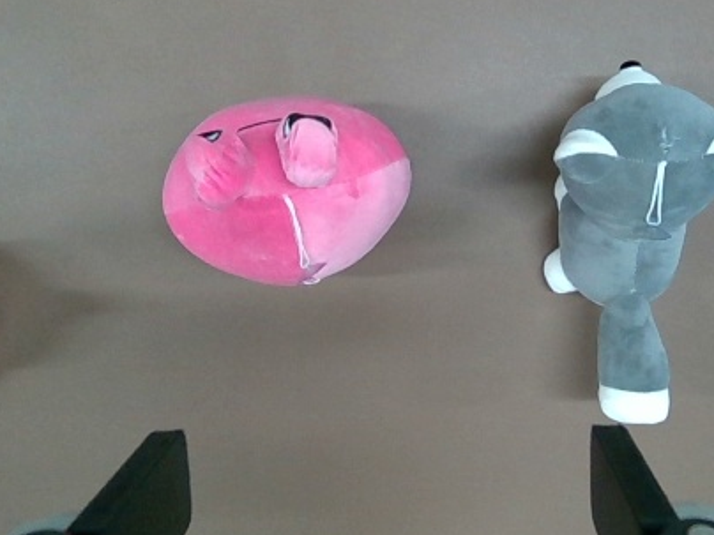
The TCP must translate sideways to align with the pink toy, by eighty-four millimetres to the left.
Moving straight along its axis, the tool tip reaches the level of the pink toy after three hundred eleven millimetres.
